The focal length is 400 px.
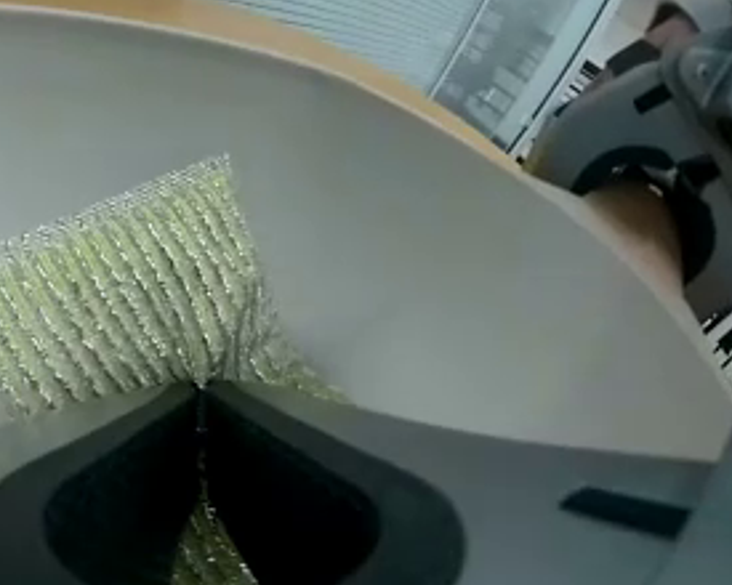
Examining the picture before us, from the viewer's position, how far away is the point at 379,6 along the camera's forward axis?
91.4 centimetres

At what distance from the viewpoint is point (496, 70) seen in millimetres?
1786

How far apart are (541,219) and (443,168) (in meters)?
0.03

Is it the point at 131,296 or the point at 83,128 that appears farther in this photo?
the point at 131,296

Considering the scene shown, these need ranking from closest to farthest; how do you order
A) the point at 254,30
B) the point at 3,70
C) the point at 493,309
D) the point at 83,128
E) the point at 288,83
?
the point at 3,70
the point at 83,128
the point at 288,83
the point at 493,309
the point at 254,30

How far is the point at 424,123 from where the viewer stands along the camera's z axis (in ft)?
0.38

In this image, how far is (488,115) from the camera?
2.12m

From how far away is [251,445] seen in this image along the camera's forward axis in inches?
3.42

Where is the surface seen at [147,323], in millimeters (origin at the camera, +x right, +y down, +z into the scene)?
(-63, 12, 109)

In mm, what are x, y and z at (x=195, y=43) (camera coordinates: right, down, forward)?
(-40, -64, 83)

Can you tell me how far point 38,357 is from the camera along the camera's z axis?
8.8cm

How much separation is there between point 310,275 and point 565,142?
0.12 metres

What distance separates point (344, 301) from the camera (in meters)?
0.14

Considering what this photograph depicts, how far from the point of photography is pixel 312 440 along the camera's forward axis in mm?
79

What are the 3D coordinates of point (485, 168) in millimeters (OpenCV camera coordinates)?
(37, -35, 122)

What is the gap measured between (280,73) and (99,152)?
0.06 m

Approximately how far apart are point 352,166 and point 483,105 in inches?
84.14

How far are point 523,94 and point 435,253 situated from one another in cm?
246.8

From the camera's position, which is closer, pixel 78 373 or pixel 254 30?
pixel 78 373

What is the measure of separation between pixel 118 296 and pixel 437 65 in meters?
1.54

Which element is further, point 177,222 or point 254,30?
point 254,30

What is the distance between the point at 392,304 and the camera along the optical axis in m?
0.14

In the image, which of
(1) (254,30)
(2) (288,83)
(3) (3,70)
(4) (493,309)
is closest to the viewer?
(3) (3,70)
